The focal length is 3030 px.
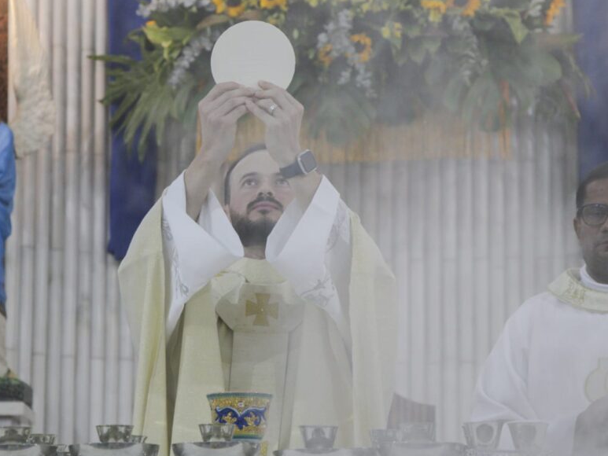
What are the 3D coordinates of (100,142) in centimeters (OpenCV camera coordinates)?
(-82, -34, 1216)

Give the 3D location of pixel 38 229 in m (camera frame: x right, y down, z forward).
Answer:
(-1.12, 0.01, 12.83)

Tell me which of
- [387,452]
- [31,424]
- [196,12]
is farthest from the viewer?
[31,424]

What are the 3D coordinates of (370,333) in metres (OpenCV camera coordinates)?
(0.15, 0.24, 6.96)

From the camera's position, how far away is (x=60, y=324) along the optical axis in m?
13.0

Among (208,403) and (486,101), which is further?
(208,403)

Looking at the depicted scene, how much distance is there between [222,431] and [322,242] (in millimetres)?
1639

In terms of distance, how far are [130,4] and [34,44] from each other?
1.54 metres

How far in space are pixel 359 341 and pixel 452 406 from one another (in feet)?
1.29

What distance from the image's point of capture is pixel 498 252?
6357mm

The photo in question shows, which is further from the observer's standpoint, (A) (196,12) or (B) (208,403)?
(A) (196,12)

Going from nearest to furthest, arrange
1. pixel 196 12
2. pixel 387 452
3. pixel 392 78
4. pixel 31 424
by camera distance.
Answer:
pixel 387 452, pixel 392 78, pixel 196 12, pixel 31 424

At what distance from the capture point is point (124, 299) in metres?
7.19

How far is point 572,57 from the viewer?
592 centimetres

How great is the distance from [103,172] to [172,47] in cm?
326

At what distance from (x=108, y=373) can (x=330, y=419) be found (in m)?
5.06

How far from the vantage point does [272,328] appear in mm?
7446

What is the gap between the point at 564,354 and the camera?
736cm

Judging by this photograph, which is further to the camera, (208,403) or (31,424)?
(31,424)

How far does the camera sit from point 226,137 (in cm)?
678

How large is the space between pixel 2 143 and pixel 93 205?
469 millimetres

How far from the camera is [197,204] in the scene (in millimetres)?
7142

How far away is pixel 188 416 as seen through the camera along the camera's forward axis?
23.0ft
